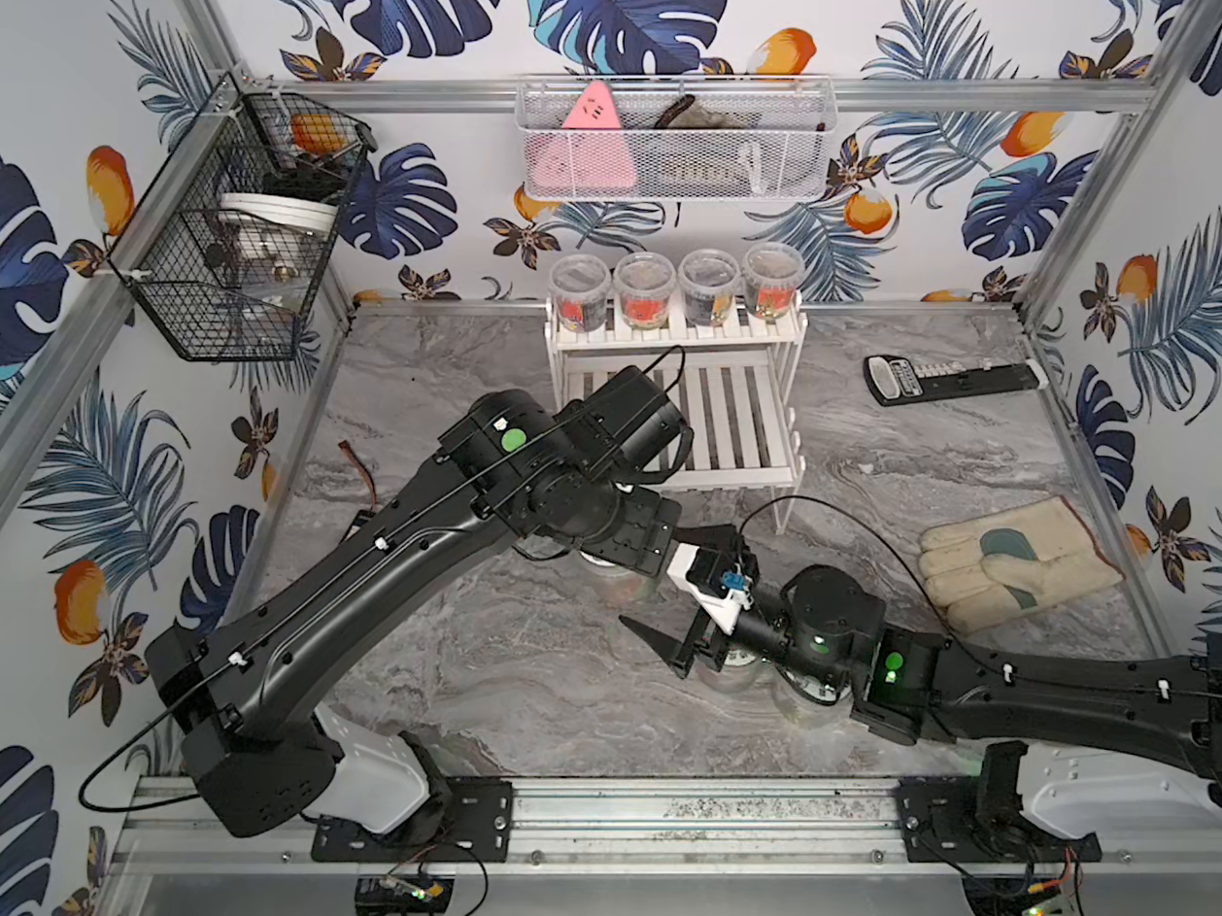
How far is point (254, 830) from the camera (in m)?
0.436
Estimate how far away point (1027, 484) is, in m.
1.025
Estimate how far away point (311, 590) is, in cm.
41.7
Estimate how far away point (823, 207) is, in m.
1.124
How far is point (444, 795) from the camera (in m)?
0.657
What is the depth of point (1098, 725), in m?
0.489
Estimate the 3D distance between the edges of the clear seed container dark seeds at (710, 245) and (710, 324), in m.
0.090
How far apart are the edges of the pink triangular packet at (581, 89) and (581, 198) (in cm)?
13.2
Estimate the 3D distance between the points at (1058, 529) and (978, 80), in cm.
60.9
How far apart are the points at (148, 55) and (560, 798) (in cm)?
93.5
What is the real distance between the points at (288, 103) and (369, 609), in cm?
78.9
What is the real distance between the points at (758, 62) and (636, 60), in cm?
15.8
